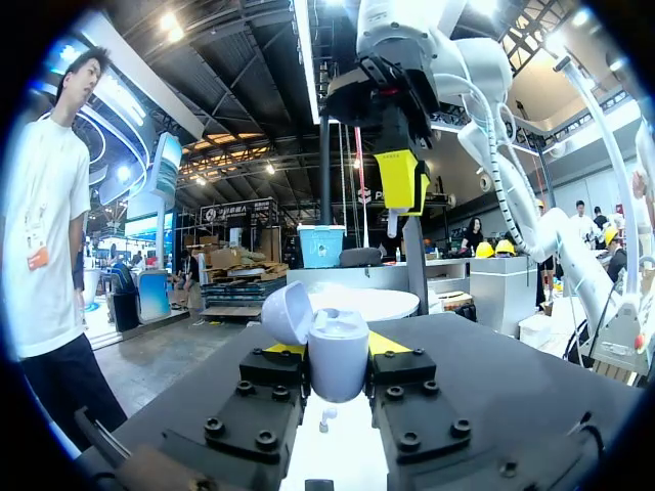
Distance of the pale earbud case near x=338, y=348 from the lens, in millimeters? Number only. 80
By how much does the camera's distance to point x=438, y=352 exceed its distance to point x=335, y=109, in millimeters? Number only. 181
Can you tell if point x=221, y=266 is closer to the camera than point x=220, y=148? Reply YES or NO. YES
Find the distance between point x=258, y=364 and the camera. I need it in millimeters. Number only. 73
How far from the camera would you say point x=423, y=277 is, in millimeters? Number only. 963
Depth to point x=234, y=276, please. I need it in millimeters. Number only. 2762
